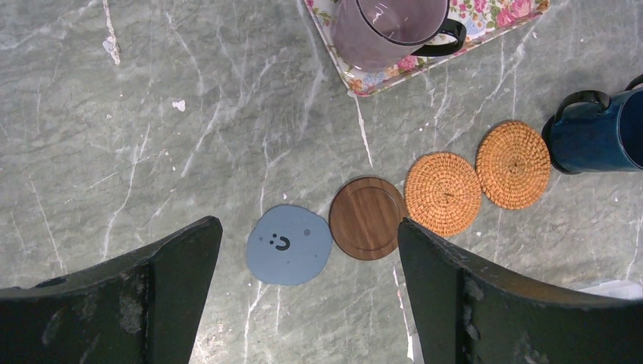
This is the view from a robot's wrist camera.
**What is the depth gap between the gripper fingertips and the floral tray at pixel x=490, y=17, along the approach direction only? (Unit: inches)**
around 13.0 in

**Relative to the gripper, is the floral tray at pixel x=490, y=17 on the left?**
no

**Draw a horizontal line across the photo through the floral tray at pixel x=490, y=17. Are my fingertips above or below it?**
below

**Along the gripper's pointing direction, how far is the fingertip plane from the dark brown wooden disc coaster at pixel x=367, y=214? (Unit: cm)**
around 11.9 cm

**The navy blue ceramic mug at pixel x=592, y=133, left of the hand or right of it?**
right

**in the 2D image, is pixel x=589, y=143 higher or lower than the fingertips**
higher

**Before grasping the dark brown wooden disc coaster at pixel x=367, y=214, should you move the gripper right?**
yes

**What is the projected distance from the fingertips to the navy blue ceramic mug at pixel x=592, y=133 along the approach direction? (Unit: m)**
around 0.191 m

